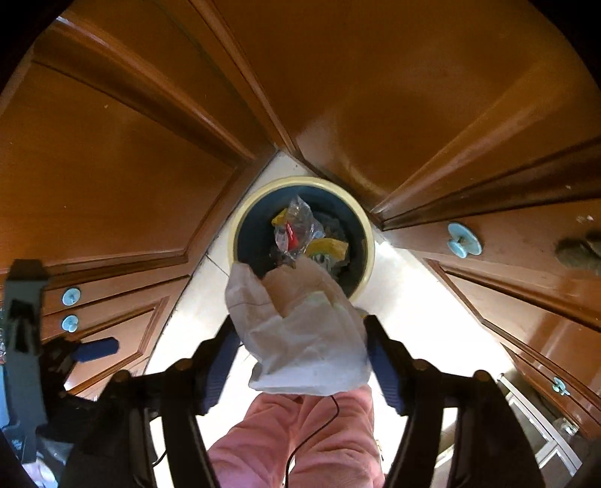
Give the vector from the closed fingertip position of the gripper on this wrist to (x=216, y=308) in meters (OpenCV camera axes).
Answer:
(-0.259, 0.117, 0.530)

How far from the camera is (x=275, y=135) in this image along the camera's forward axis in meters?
0.439

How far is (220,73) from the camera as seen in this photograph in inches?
8.71

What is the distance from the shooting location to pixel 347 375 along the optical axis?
0.101 meters

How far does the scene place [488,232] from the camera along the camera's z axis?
120 mm

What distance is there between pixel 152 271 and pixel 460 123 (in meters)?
0.532

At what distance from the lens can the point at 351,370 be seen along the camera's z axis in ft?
0.330

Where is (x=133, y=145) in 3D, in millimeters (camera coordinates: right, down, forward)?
(-213, -143, 209)

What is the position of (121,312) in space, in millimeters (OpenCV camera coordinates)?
(-395, 119, 381)

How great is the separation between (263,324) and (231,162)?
425 mm

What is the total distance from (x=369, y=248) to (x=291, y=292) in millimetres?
270

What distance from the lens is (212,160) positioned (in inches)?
15.00

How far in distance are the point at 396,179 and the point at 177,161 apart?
31.7cm

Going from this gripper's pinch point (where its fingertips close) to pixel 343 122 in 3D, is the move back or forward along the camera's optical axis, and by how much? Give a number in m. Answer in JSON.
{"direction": "forward", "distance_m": 0.052}

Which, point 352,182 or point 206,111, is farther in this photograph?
point 352,182

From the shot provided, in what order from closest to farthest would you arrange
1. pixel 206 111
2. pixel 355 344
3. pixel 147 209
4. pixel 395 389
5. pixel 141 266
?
pixel 395 389 → pixel 355 344 → pixel 206 111 → pixel 147 209 → pixel 141 266

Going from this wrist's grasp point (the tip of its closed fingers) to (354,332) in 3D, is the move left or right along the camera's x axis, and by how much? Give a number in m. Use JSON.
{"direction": "right", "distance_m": 0.025}

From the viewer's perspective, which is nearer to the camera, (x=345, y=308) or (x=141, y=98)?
(x=345, y=308)

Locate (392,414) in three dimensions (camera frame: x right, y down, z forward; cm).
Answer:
(32.0, 54.9, 62.3)

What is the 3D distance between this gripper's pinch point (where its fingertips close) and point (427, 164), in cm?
13.5

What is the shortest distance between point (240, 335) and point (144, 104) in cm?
27.6

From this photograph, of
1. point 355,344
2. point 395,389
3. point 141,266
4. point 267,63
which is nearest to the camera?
point 395,389

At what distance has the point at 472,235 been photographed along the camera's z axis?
142mm

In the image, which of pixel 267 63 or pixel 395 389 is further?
pixel 267 63

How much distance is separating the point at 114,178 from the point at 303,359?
31.0cm

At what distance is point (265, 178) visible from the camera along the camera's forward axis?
58.3 centimetres

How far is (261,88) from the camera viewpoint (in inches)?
8.80
